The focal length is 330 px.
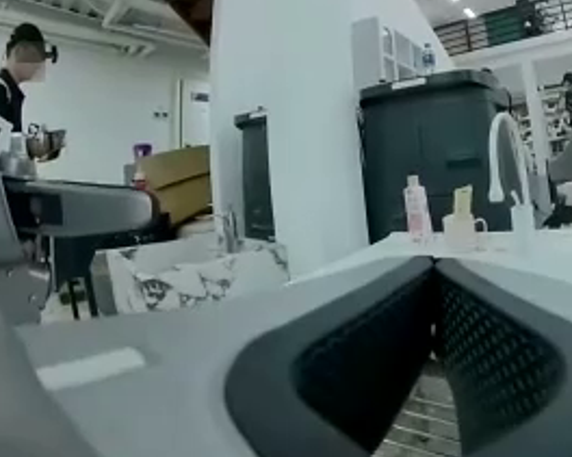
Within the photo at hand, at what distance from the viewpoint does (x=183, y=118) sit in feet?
14.639

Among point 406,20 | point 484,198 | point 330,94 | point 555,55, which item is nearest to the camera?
point 484,198

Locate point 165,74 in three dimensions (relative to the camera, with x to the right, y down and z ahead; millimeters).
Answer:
(-1677, -1818, 4239)

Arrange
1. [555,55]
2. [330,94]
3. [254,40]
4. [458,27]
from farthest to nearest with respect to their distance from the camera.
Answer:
[458,27]
[555,55]
[254,40]
[330,94]

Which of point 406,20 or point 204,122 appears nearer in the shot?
point 406,20

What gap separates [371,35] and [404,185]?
1.673m

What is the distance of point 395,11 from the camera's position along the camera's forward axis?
8.027 ft

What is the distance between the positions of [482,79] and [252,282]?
0.974 metres

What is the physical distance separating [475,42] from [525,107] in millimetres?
1543

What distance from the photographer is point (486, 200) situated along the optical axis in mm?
926

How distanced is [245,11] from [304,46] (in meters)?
1.120

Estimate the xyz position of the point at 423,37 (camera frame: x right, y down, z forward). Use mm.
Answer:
(1343, -1993, 2884)

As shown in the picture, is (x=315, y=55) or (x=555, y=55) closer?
(x=315, y=55)

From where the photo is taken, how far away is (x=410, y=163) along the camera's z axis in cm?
106.7

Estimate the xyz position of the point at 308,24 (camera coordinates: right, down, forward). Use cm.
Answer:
(2.8, -63.4, 95.0)

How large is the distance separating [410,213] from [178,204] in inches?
57.78

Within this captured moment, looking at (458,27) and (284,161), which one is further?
(458,27)

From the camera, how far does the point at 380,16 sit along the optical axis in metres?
2.187

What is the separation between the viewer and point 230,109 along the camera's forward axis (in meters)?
1.800

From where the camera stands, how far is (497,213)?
0.917 m

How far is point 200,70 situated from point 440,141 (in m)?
4.337

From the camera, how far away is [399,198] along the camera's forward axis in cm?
112.7

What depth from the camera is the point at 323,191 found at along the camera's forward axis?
1.052 meters
